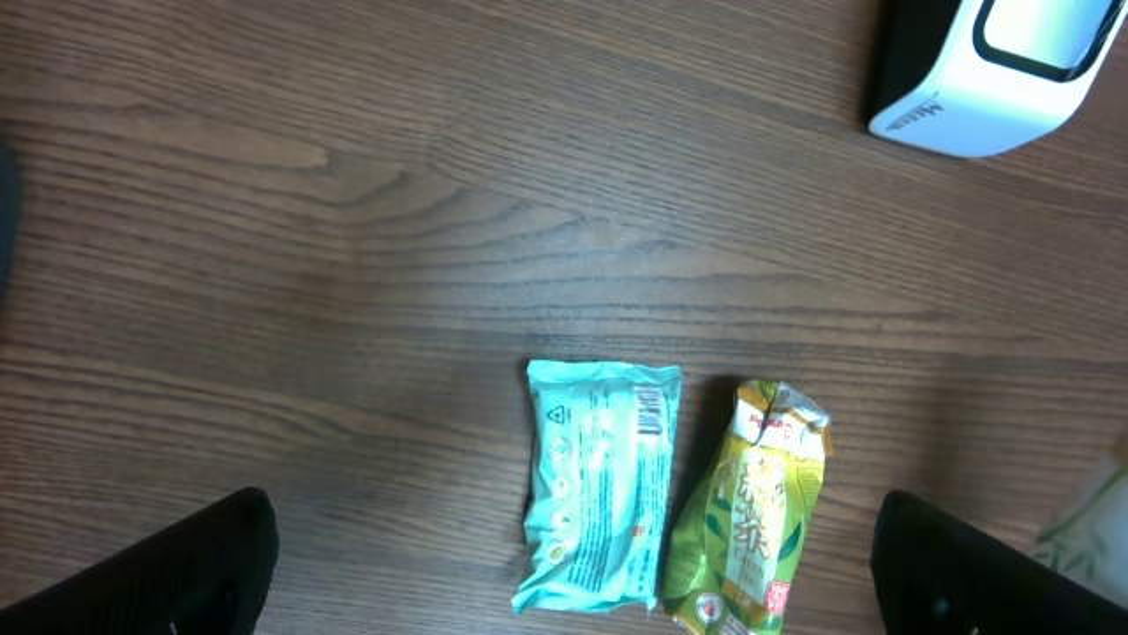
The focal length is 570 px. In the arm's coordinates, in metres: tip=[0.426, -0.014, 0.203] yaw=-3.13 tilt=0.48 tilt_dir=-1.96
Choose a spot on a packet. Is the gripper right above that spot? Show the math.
Packet: pixel (605, 403)
Where the gripper would land: (483, 378)
Gap right in the picture ≈ 0.059 m
Gap up in the picture ≈ -0.010 m
Picture right, in the arm's axes = (cos(yaw), sin(yaw)) = (cos(-3.13), sin(-3.13)) = (-1.000, -0.012)
Picture up, in the arm's axes = (-sin(yaw), cos(yaw)) = (0.012, -1.000)
Move = gap right × picture right + gap up × picture up = 0.059 × (-1.000, -0.012) + (-0.010) × (0.012, -1.000) = (-0.059, 0.009) m
Target = tip + move = (0.426, -0.014) + (-0.059, 0.009) = (0.367, -0.005) m
Distance to move = √((-0.059)² + 0.009²) = 0.060 m
Lined up (within 0.02 m)? 0.060 ≥ 0.02, so no
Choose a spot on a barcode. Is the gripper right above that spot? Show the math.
Barcode: pixel (647, 395)
Where the gripper would land: (483, 378)
Gap right in the picture ≈ 0.083 m
Gap up in the picture ≈ -0.007 m
Picture right, in the arm's axes = (cos(yaw), sin(yaw)) = (cos(-3.13), sin(-3.13)) = (-1.000, -0.012)
Picture up, in the arm's axes = (-sin(yaw), cos(yaw)) = (0.012, -1.000)
Move = gap right × picture right + gap up × picture up = 0.083 × (-1.000, -0.012) + (-0.007) × (0.012, -1.000) = (-0.083, 0.006) m
Target = tip + move = (0.426, -0.014) + (-0.083, 0.006) = (0.343, -0.008) m
Distance to move = √((-0.083)² + 0.006²) = 0.083 m
Lined up (within 0.02 m)? 0.083 ≥ 0.02, so no
